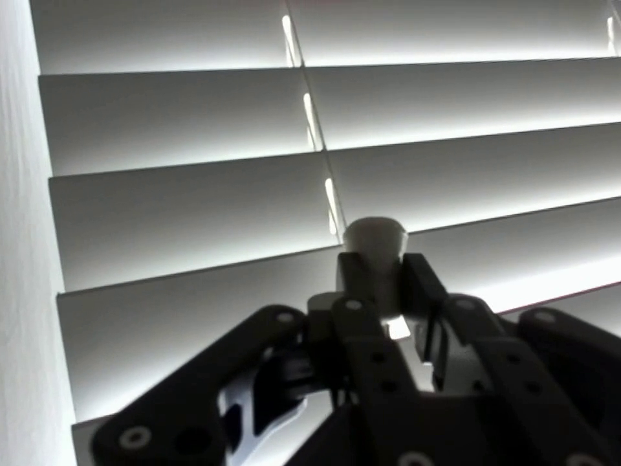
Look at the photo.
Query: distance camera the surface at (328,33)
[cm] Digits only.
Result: 23.7
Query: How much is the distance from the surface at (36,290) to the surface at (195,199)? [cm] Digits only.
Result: 8.1
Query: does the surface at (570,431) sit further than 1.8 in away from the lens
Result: yes
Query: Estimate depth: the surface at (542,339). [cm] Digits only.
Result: 11.6
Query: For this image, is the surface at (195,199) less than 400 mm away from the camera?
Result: yes
